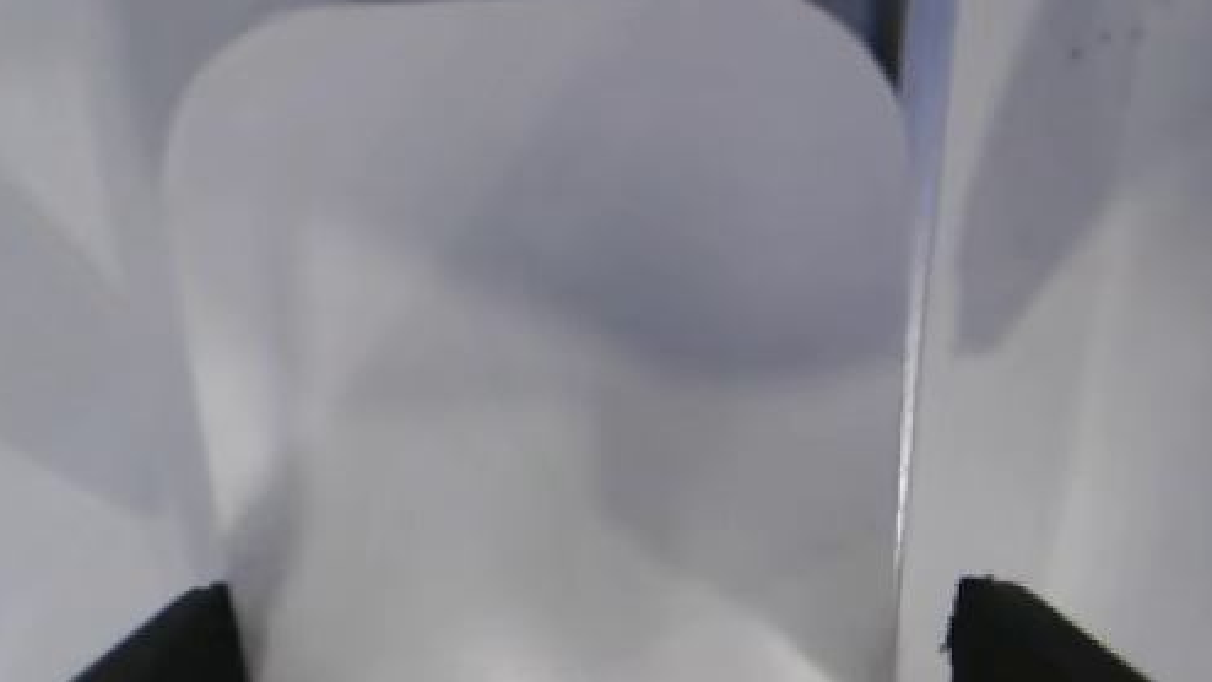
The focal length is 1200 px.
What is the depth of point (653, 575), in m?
0.12
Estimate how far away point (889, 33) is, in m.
0.13
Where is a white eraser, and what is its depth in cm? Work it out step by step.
Location: (553, 479)
Endpoints: (222, 513), (894, 513)
Span in the image = 894 − 222 = 672 px
Real span ≈ 6.3 cm
Distance from the camera = focal length × real span ÷ span in the image = 1200 × 6.3 ÷ 672 = 11.2 cm
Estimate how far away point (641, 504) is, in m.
0.11
